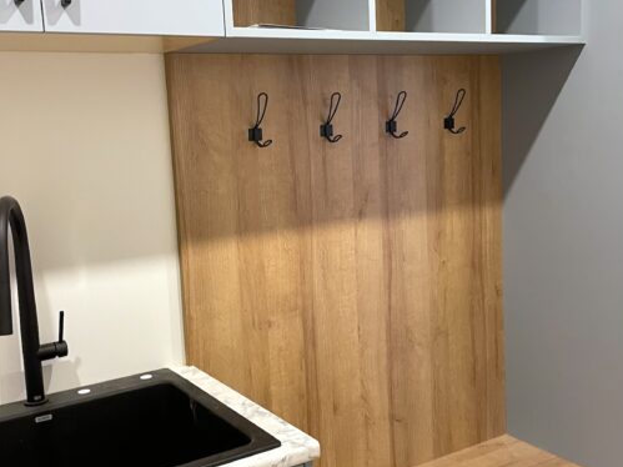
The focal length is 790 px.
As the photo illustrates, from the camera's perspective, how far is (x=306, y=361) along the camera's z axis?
2.06m

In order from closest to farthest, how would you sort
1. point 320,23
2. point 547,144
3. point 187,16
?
point 187,16 < point 320,23 < point 547,144

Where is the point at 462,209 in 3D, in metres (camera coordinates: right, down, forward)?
(0.44, -0.07, 2.30)

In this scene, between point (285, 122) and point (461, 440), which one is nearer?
point (285, 122)

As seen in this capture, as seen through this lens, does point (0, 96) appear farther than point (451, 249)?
No

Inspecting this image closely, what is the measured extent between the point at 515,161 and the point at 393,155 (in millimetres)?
426

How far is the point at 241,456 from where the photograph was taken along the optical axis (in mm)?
1381

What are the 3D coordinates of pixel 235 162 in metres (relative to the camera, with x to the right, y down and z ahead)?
(-0.18, -0.17, 1.87)

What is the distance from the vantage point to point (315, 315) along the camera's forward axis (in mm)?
2056

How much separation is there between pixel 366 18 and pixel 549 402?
4.27 ft

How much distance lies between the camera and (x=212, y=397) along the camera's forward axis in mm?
1658

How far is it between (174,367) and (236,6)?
86 cm

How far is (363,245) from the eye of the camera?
2119 millimetres

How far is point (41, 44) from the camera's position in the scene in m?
1.49

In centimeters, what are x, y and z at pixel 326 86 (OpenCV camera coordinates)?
(4, -37, 200)

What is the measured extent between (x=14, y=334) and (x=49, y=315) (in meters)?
0.08

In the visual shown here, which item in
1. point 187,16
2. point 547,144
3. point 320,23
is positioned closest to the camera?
point 187,16

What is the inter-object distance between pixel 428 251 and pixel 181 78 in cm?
88

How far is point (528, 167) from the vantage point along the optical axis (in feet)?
7.53

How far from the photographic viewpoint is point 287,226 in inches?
77.9

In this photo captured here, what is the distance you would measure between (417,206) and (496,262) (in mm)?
373

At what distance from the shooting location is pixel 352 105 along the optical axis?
2052mm

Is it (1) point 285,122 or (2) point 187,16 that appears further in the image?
(1) point 285,122
